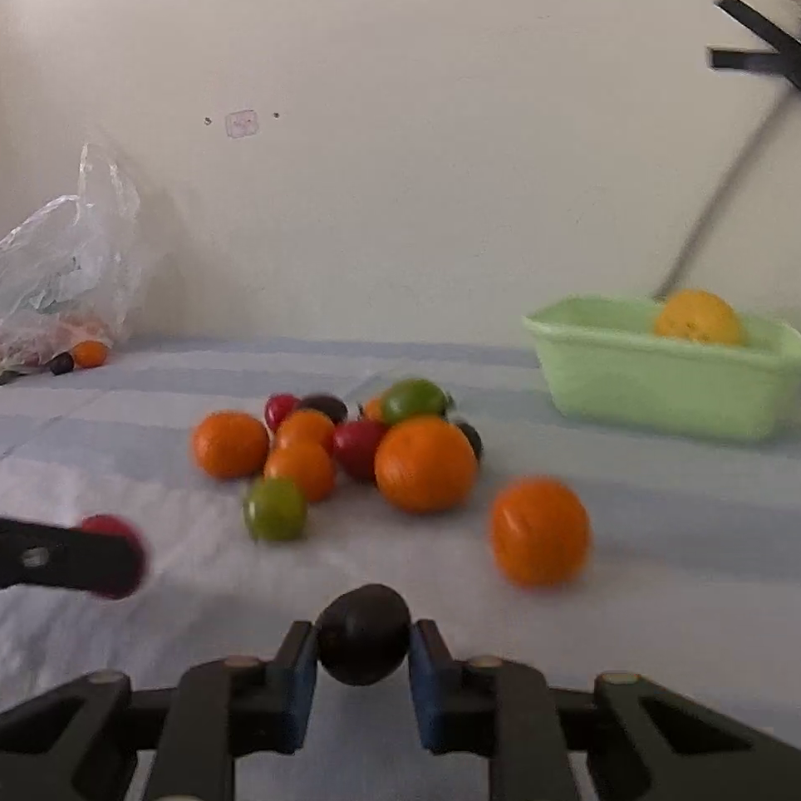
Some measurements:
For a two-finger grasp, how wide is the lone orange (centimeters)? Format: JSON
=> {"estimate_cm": 3.5}
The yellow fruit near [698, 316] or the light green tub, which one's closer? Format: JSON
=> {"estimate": "light green tub"}
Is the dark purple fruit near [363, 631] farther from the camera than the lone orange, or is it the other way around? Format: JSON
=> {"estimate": "lone orange"}
